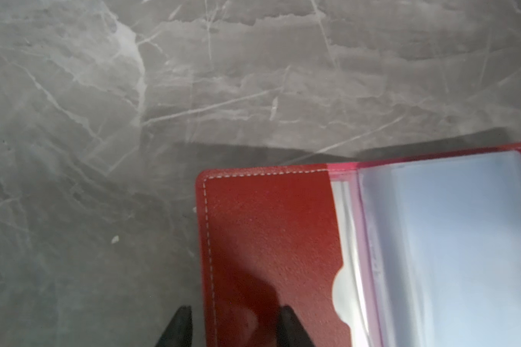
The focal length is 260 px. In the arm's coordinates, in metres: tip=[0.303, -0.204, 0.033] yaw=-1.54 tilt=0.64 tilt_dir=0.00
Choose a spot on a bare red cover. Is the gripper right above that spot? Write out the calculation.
Bare red cover: pixel (269, 242)
Spot straight below the gripper: (236, 322)
Error right in the image ≈ 0.013 m
Error up in the image ≈ 0.027 m
Image right, in the arm's axes = (cos(yaw), sin(yaw)) = (cos(-1.54), sin(-1.54)) = (0.031, -1.000)
Image up, in the arm's axes = (-sin(yaw), cos(yaw)) = (1.000, 0.031)
Move = error right * image right + error up * image up = 0.013 * (0.031, -1.000) + 0.027 * (1.000, 0.031) = (0.027, -0.012) m
Target = tip + move = (0.303, -0.204) + (0.027, -0.012) = (0.330, -0.216) m
Length of the move = sqrt(0.027^2 + (-0.012)^2) = 0.030 m
Lined up (within 0.02 m)? 0.030 >= 0.02, so no
